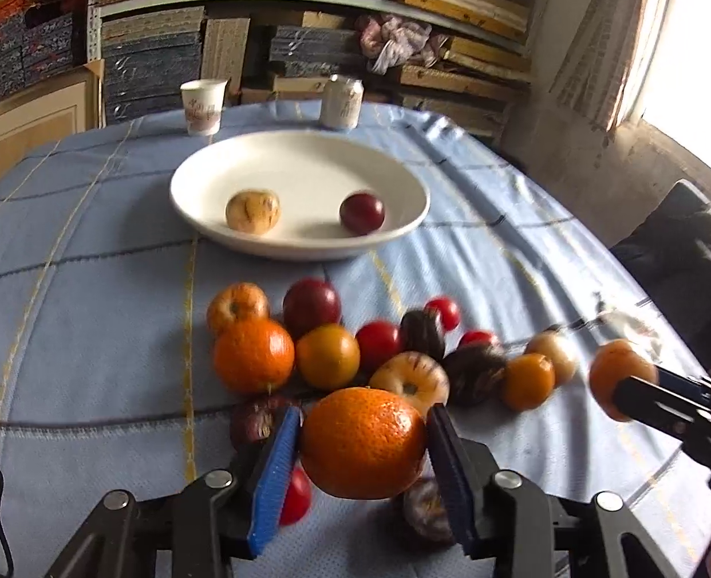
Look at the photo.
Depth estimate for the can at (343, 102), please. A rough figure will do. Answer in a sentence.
The distance between the lens and the can at (343, 102) is 52 cm.
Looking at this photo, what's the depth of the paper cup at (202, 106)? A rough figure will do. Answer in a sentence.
The paper cup at (202, 106) has a depth from the camera of 44 cm.
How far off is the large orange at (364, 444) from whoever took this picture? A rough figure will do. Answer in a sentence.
From where the picture was taken, the large orange at (364, 444) is about 10 cm away.
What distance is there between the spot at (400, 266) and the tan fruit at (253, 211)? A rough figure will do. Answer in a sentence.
A straight line from the spot at (400, 266) to the tan fruit at (253, 211) would be 13 cm long.
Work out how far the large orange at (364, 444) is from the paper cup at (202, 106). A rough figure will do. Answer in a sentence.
A string stretched from the large orange at (364, 444) to the paper cup at (202, 106) would measure 53 cm.
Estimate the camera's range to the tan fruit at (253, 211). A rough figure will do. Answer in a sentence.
In camera coordinates, the tan fruit at (253, 211) has a depth of 26 cm.
